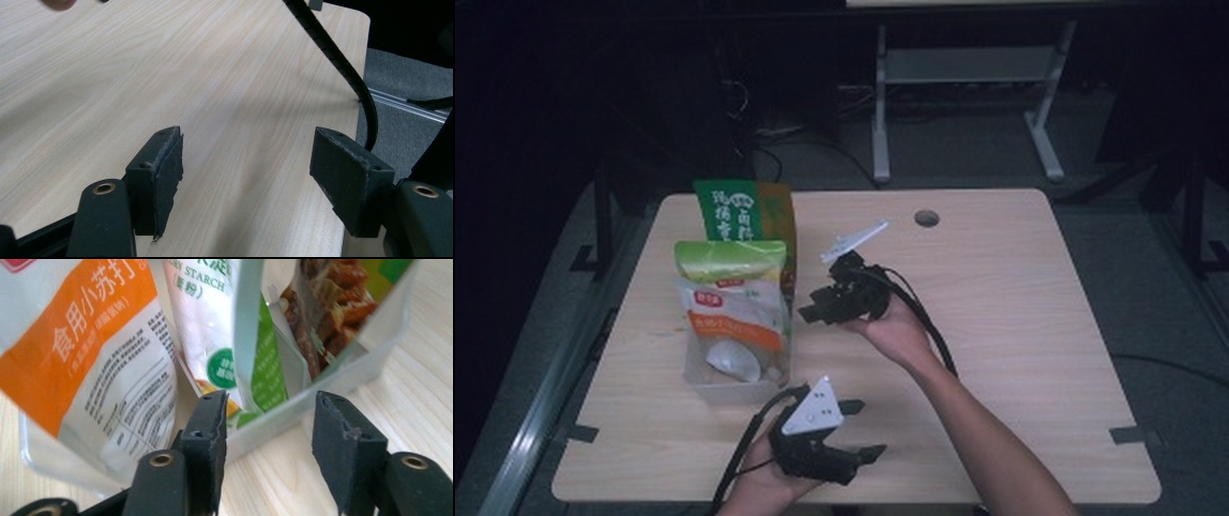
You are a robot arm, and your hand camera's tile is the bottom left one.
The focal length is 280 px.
(1) Roughly how far is the orange-and-white bag @ (x=77, y=345) from the white-and-green starch bag @ (x=209, y=307) in the actual scene (cm)? Roughly is fine.
Solution: ~7 cm
(2) Tell me the distance from the viewpoint to the orange-and-white bag @ (x=77, y=345). Answer in cm. Roughly is fine.
Solution: ~12 cm
(3) What's the z-distance of point (x=368, y=335) from the camera (cm)? Roughly is fine.
Solution: ~22 cm
(4) What is the range offset of the bin wall @ (x=351, y=369) behind point (x=73, y=302) (cm)? Roughly is fine.
Solution: ~5 cm
(5) The white-and-green starch bag @ (x=209, y=307): less than 6.6 cm from camera?
Solution: no
(6) please estimate depth for point (x=238, y=470)
Answer in cm. Roughly is fine.
Solution: ~20 cm
(7) Depth estimate for point (x=396, y=486), please. Answer in cm. Roughly is fine.
Solution: ~6 cm
(8) Is point (x=416, y=511) nearer to the point the photo was taken from than point (x=52, y=362)?
Solution: yes
